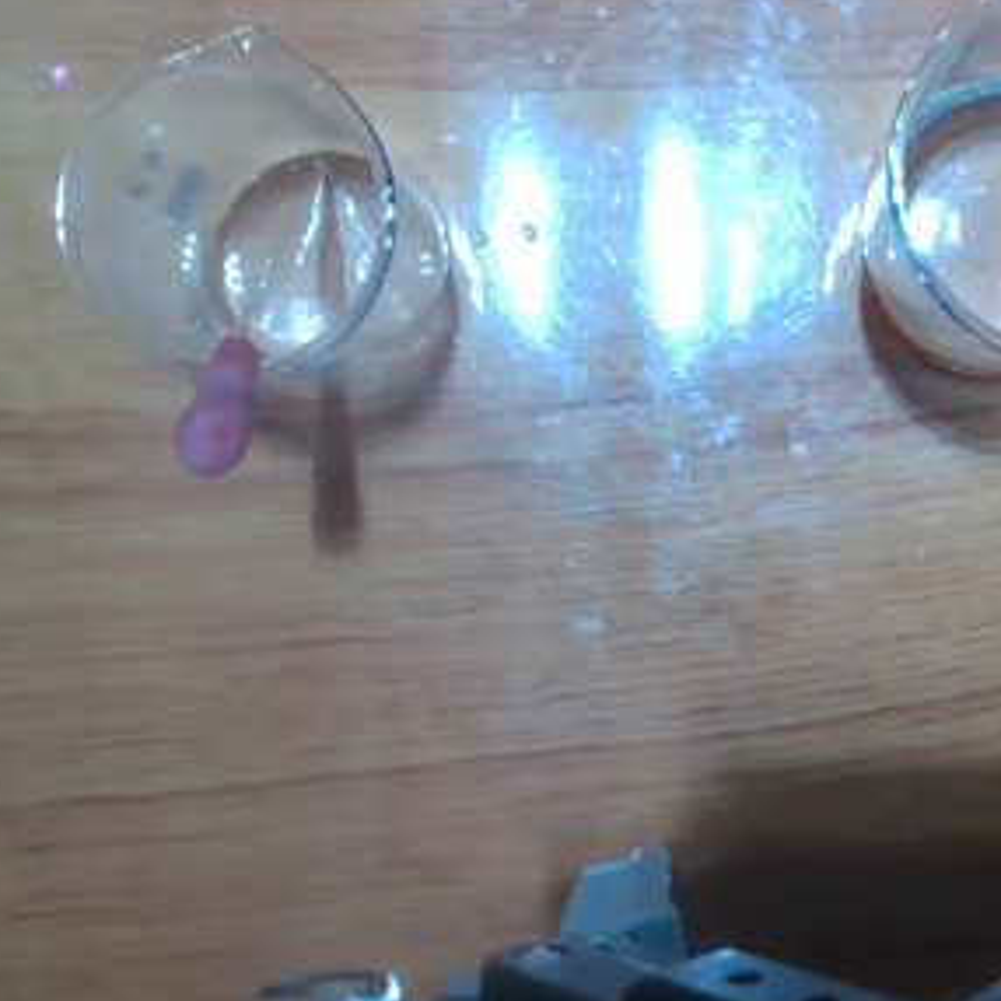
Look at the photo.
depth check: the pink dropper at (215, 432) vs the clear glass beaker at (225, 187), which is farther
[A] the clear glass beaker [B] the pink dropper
A

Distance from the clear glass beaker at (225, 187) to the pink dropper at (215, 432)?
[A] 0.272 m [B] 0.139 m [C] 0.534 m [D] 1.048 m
B

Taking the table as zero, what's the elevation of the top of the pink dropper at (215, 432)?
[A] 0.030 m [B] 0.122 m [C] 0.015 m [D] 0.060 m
B

